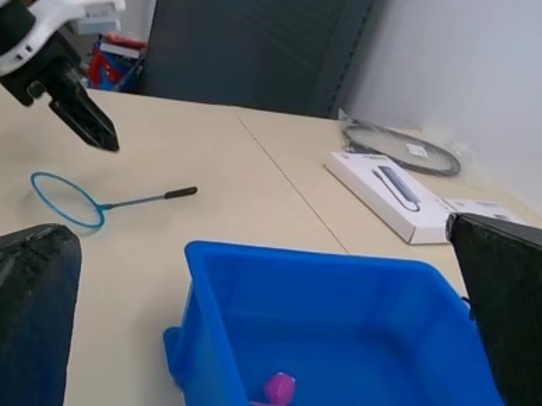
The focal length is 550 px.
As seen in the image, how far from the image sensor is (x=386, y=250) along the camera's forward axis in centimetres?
60.2

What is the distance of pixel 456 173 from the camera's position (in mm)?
867

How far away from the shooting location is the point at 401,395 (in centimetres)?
38.3

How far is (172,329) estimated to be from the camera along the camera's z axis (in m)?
0.367

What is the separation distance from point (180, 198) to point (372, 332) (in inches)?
9.80

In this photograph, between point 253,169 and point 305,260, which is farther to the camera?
point 253,169

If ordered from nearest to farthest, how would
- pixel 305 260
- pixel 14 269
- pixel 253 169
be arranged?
pixel 14 269 → pixel 305 260 → pixel 253 169

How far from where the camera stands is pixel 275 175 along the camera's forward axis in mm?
686

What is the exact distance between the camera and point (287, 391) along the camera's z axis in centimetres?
33.1

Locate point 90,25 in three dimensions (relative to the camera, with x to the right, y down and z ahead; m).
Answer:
(-0.152, -0.149, 0.449)

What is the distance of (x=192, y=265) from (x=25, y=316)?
0.794 feet

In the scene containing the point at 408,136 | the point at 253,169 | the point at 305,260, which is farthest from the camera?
the point at 408,136

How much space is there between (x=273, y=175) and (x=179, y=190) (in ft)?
0.529

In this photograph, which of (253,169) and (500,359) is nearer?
(500,359)

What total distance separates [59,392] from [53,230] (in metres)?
0.026

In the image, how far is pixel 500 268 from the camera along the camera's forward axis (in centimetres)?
8.5

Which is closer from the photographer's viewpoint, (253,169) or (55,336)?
(55,336)

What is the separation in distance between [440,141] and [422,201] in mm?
315

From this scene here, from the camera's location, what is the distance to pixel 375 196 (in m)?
0.685

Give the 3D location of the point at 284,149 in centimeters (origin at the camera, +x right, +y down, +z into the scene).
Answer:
(1.7, -7.4, 76.8)

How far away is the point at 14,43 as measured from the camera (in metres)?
0.405

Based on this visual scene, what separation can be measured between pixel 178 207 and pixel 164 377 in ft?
0.740

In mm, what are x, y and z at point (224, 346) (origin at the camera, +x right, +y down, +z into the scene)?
(-23, 71, 268)
